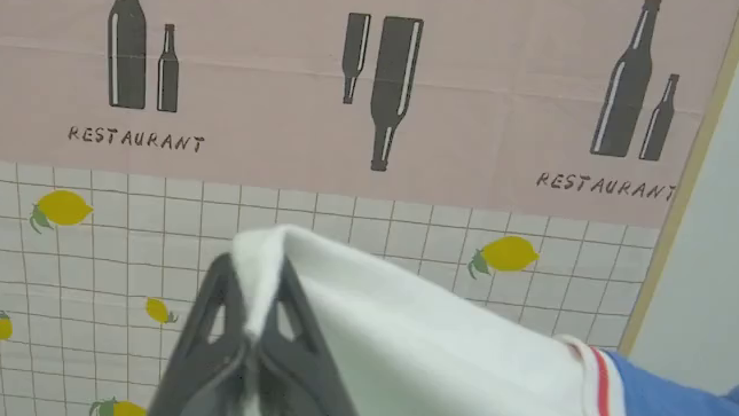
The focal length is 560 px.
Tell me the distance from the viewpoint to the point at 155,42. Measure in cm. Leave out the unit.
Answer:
62.0
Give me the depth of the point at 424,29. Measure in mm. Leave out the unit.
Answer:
674
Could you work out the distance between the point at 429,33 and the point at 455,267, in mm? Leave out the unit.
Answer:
299
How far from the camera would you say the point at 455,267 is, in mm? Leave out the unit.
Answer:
778
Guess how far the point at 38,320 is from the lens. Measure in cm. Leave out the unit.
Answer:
70.8
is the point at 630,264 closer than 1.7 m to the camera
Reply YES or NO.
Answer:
YES
